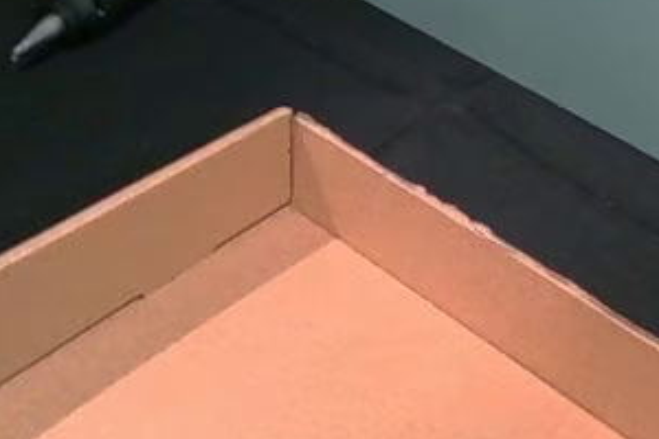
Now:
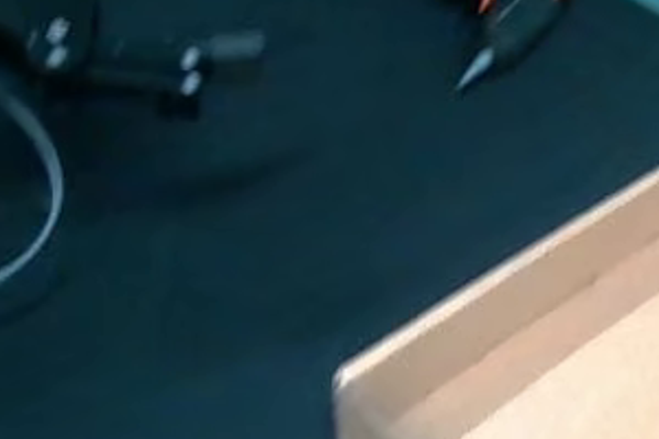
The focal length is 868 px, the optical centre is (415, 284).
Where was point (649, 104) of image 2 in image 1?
[269, 74]
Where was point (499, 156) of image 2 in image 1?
[54, 144]
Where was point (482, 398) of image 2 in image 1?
out of view
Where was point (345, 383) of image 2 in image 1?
out of view
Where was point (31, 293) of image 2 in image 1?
out of view
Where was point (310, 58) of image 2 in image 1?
out of view
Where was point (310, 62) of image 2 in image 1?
out of view
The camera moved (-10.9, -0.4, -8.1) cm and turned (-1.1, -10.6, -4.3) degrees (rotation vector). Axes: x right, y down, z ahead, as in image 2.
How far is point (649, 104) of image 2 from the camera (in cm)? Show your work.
Same point in image 1: (269, 74)
Lens distortion: small
Without the rotation = (269, 74) rotated by (1.1, 10.6, 4.3) degrees = (447, 55)
Shift in x = 447 - 649 = -202 px
Pixels from centre = 447 - 415 = 32 px
Depth = (focal length * move right - pixels from centre * move ahead) / shift = (868 * (-10.9) - 32 * (-8.1)) / (-202) = (-9461.2 - (-259.2)) / (-202) = -9202 / (-202) = 45.6 cm
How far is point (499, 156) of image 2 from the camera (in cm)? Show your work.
Same point in image 1: (54, 144)
Lens distortion: small
Without the rotation = (54, 144) rotated by (1.1, 10.6, 4.3) degrees = (241, 116)
Shift in x = 241 - 499 = -258 px
Pixels from centre = 241 - 415 = -174 px
Depth = (focal length * move right - pixels from centre * move ahead) / shift = (868 * (-10.9) - (-174) * (-8.1)) / (-258) = (-9461.2 - 1409.4) / (-258) = -10870.6 / (-258) = 42.1 cm
